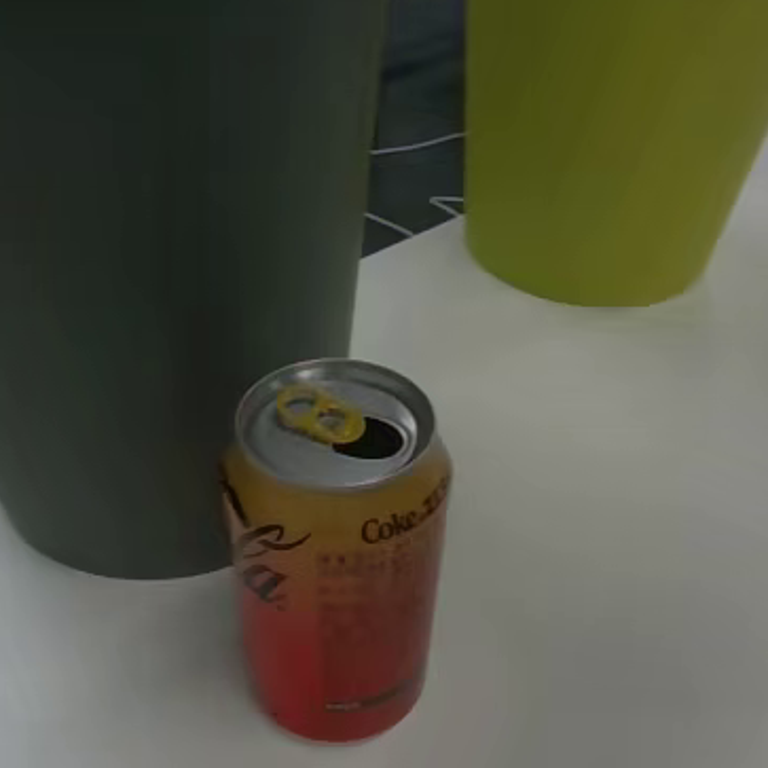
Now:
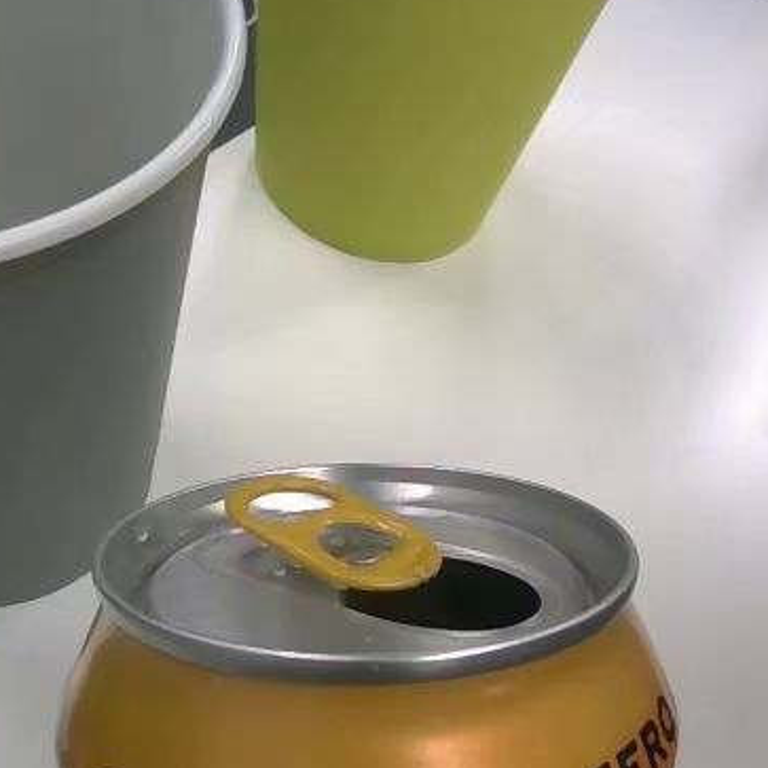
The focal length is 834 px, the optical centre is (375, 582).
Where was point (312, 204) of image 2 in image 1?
[515, 247]
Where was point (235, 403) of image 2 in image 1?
hidden
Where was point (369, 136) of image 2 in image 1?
[571, 154]
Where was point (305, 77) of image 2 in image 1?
[507, 106]
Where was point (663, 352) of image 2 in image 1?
out of view
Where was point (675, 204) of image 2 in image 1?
out of view
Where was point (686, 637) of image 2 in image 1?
out of view
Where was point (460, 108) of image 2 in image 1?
[665, 106]
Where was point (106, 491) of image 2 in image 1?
hidden
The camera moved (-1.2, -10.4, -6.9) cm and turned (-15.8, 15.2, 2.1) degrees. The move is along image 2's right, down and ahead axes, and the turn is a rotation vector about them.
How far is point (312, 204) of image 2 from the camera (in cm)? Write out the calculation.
Same point in image 1: (515, 247)
Lens distortion: small
With the camera's turn undone = (515, 247) rotated by (15.8, -15.2, -2.1) degrees = (276, -60)
Disparity in y = -60 - 204 = -264 px
Pixels from centre = -60 - 582 = -642 px
Depth = (focal length × move down - pixels from centre × move ahead) / disparity = (834 × (-10.4) - (-642) × (-6.9)) / (-264) = (-8673.6 - 4429.8) / (-264) = -13103.4 / (-264) = 49.6 cm
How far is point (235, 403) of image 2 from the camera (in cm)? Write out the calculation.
Same point in image 1: hidden, so can't triangulate
Depth by eye ≈ 45.8 cm
